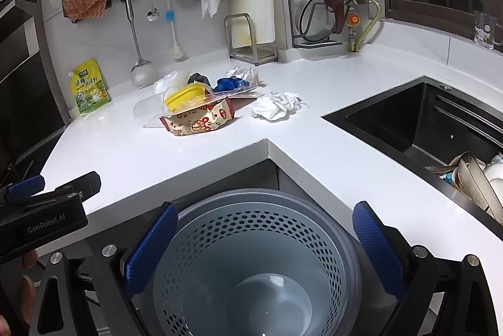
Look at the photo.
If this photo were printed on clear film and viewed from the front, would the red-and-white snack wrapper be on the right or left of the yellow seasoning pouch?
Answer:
right
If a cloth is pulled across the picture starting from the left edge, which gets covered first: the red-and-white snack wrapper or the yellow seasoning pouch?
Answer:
the yellow seasoning pouch
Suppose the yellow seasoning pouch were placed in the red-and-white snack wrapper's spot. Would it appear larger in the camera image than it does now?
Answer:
yes
